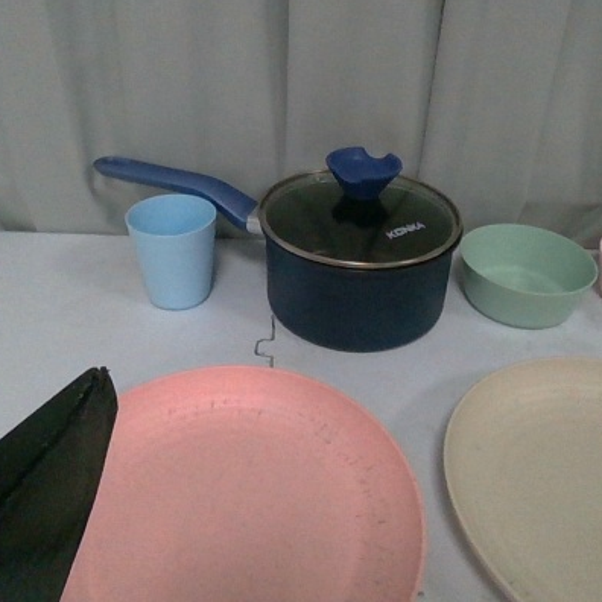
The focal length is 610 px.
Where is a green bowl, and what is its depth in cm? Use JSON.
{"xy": [526, 275], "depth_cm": 60.3}
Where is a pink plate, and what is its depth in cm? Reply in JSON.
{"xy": [256, 487], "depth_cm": 38.6}
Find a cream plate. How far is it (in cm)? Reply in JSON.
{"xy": [543, 506], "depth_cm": 37.4}
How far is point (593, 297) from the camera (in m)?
0.581
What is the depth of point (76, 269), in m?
0.602
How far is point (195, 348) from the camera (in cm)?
50.8
